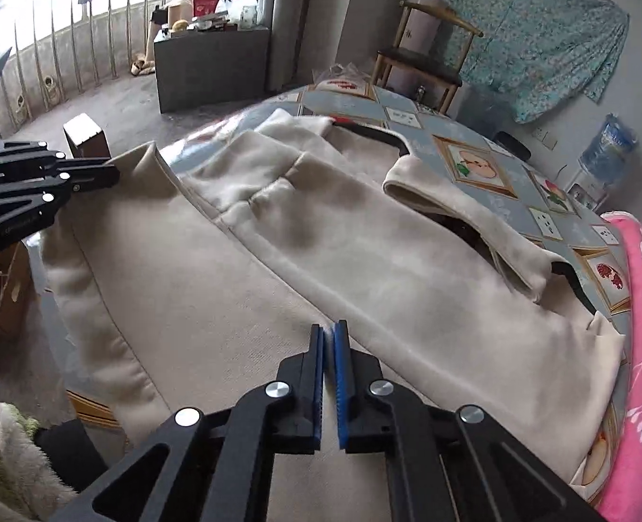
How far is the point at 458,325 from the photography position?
0.639 ft

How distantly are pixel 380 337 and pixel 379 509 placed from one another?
0.102 m

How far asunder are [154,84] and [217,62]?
699mm

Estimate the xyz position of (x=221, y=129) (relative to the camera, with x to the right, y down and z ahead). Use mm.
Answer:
(-127, -166, 330)

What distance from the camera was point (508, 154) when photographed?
0.462 m

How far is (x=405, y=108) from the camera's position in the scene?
18.83 inches

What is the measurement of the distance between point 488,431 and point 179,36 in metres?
1.558

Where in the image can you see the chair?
[430,57]

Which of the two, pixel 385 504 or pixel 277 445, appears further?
pixel 385 504

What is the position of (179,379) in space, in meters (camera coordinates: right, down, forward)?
(-0.076, 0.063, 0.134)

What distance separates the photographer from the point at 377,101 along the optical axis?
0.471 m

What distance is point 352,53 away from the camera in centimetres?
138.5

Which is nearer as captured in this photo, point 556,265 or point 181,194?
point 181,194

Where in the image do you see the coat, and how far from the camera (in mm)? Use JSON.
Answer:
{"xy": [377, 280], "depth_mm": 208}

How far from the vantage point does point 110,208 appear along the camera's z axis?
180 mm

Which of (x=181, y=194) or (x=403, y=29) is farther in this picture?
(x=403, y=29)

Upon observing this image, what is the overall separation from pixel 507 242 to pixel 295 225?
0.654 feet

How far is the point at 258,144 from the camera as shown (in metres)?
0.261

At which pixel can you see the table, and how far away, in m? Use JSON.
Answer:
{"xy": [482, 161], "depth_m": 0.412}

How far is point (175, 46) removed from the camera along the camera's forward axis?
0.946 meters
